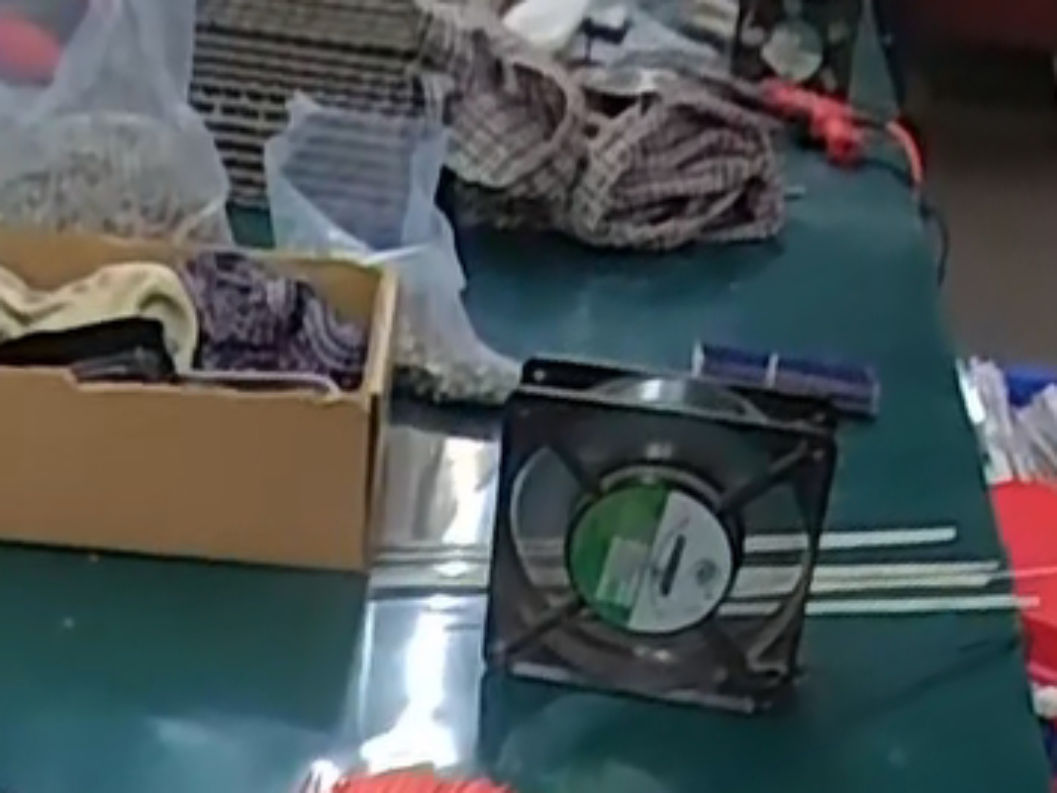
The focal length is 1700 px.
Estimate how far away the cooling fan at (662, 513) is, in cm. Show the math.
Edge pixels: (495, 504), (818, 557)
Real size ≈ 12.3 cm
Size in pixels = sqrt((818 - 495)^2 + (557 - 504)^2) = 327 px
Depth = focal length * real size / size in pixels = 1700 * 12.3 / 327 = 63.9 cm
